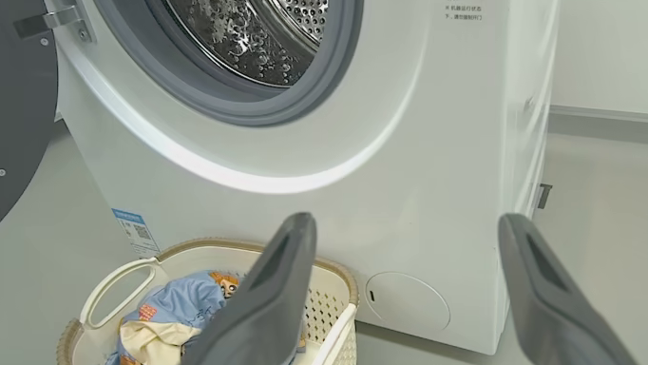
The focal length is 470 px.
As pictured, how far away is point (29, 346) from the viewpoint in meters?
0.727

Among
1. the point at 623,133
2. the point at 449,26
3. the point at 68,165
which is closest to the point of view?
the point at 449,26

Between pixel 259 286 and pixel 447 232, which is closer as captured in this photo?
pixel 259 286

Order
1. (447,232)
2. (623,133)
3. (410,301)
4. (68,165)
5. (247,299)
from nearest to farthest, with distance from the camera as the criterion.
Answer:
(247,299), (447,232), (410,301), (623,133), (68,165)

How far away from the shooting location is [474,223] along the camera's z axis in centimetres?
43.9

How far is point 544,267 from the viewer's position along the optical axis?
9.3cm

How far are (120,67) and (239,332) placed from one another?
59.6 centimetres

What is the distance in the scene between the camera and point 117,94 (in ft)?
2.072

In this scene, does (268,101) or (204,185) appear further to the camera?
(204,185)

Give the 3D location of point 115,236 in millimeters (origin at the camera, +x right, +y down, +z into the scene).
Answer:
(-402, 107, 952)

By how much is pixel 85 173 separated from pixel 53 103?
2.315 ft

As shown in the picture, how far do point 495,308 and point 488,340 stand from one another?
55mm

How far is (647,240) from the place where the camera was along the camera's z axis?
67.9cm

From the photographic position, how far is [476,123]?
38.9 cm

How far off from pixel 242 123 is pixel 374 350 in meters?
0.334

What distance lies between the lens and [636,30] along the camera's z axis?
2.624ft

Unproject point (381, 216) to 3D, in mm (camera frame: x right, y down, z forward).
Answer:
(61, 36, 490)

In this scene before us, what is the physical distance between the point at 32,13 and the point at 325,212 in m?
0.382

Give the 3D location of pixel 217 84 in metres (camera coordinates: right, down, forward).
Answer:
(-0.121, -0.111, 0.565)

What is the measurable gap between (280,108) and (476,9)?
234mm

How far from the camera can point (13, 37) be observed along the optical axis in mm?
545

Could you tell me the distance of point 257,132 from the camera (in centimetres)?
54.3

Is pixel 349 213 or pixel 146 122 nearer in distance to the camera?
pixel 349 213
